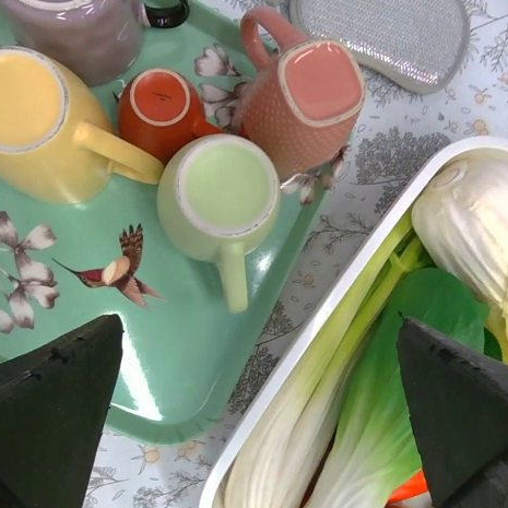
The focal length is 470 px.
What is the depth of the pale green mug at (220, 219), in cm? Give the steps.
True size ≈ 6.7 cm
Edges: (157, 198), (267, 235)
Apparent size = √((267 − 157)² + (235 − 198)²) = 116 px
Depth = focal length × true size / apparent size = 470 × 6.7 / 116 = 27.1 cm
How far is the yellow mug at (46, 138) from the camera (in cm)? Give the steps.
True size ≈ 7.0 cm
Edges: (4, 180), (92, 94)
Apparent size = √((92 − 4)² + (180 − 94)²) = 123 px
Depth = focal length × true size / apparent size = 470 × 7.0 / 123 = 26.7 cm
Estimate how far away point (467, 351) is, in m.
0.112
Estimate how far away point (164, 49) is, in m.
0.355
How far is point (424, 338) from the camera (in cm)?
12.4
